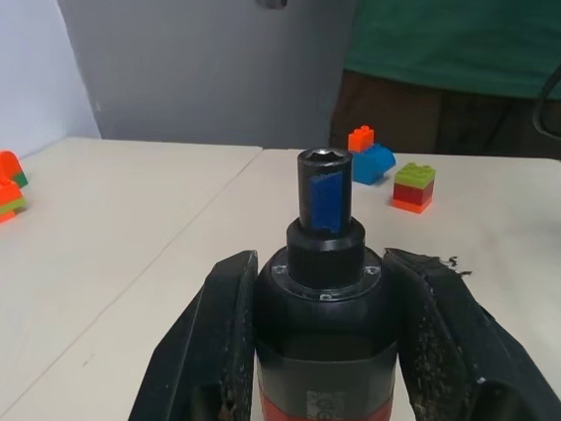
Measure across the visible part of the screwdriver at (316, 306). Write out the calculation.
Actual size: about 2.9 cm
Endpoints: (257, 308), (394, 305)
Size in the image = sqrt((394 - 257)^2 + (308 - 305)^2) = 137 px
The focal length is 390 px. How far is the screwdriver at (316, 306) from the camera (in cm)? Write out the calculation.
Distance from the camera = focal length * actual size / size in the image = 390 * 2.9 / 137 = 8.3 cm
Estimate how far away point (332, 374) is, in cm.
8.1
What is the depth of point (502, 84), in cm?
51.3
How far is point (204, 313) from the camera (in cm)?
6.9
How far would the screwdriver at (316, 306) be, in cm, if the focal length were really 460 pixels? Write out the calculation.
Distance from the camera = focal length * actual size / size in the image = 460 * 2.9 / 137 = 9.7 cm
